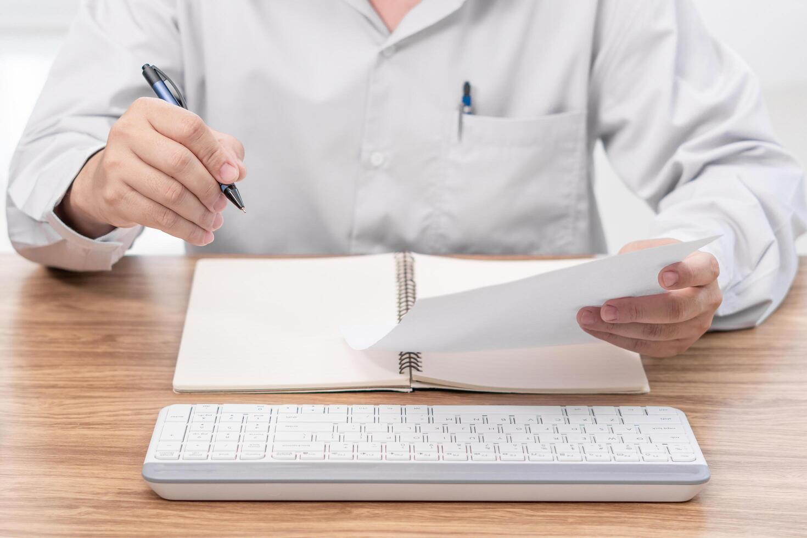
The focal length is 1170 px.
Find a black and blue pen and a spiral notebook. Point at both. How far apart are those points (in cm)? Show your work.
Black and blue pen: pixel (178, 101), depth: about 90.5 cm
Spiral notebook: pixel (357, 295), depth: about 96.3 cm
Offset in the image plane: about 20.4 cm
Depth offset = 96.3 - 90.5 = 5.8 cm
Total distance = sqrt(offset in the image plane^2 + depth offset^2) = sqrt(20.4^2 + 5.8^2) = 21.2 cm
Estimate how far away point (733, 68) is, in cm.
110.8
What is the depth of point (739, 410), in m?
0.862
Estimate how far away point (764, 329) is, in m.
0.969
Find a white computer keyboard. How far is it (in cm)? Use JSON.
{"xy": [425, 452], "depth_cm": 78.1}
